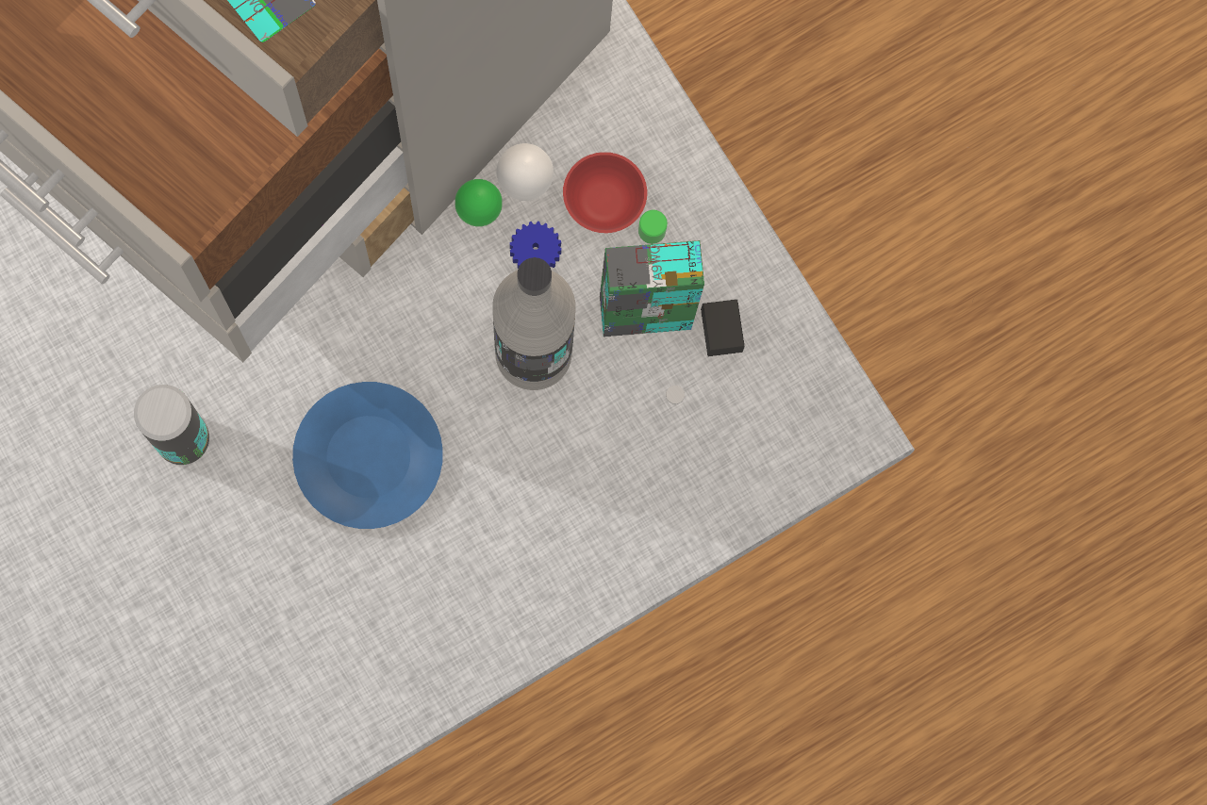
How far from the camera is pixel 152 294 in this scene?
2316 mm

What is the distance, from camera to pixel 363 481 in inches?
89.77

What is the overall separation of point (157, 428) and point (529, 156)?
454mm

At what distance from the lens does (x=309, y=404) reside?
7.540 feet

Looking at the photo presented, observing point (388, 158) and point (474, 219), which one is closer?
point (388, 158)

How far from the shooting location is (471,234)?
7.674ft

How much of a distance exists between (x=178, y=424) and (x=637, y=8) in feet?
4.320

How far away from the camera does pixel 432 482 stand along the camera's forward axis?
227.2cm

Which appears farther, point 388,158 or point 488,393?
point 488,393

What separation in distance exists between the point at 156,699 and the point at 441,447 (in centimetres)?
36.4

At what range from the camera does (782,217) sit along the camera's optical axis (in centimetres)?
320.2

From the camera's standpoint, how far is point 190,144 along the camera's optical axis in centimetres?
194.9

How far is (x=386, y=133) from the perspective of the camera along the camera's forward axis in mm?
2030

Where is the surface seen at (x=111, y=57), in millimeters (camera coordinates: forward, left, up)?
(1962, 412, 289)

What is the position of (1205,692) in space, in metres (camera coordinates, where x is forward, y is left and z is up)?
(3.087, -0.794, -0.383)

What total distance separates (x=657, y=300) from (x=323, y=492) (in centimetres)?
37.8

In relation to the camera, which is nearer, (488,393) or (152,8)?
(152,8)
